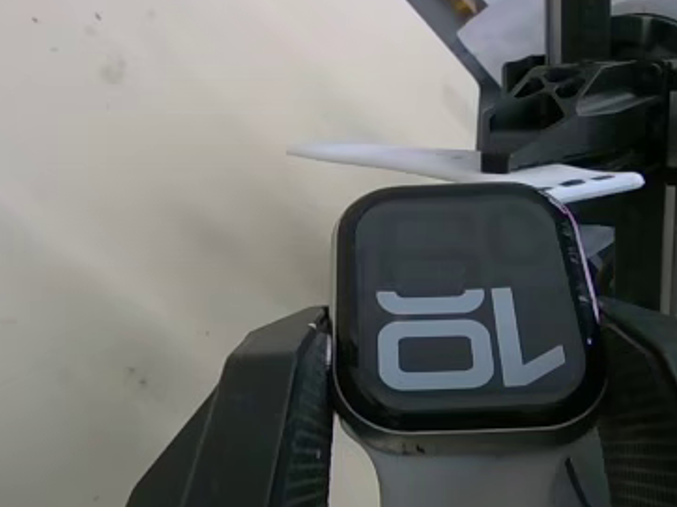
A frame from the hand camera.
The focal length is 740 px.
Query: closer one? pixel (517, 506) / pixel (116, 167)
Result: pixel (517, 506)
Query: For this image, determine the depth of pixel (273, 62). (Unit: cm) Round it. Leave out the unit.
Result: 37
Query: What depth would a depth sensor at the camera report for pixel (100, 384) (cm)? Round it. Leave out the unit.
Result: 19
Query: How far back from the lens is pixel (311, 311) (cm)? Round it. Leave out the unit.
Result: 10
Query: How far are pixel (483, 369) and pixel (337, 333) from each other (cm)? Round it. Leave out the unit.
Result: 2
Query: Distance of pixel (100, 384) relative to pixel (517, 506) (cm)? Round it. Leave out the unit.
Result: 13
Query: How far away does pixel (337, 333) sit from the point where this was shot (cm)? Round it. Leave out the unit.
Result: 9
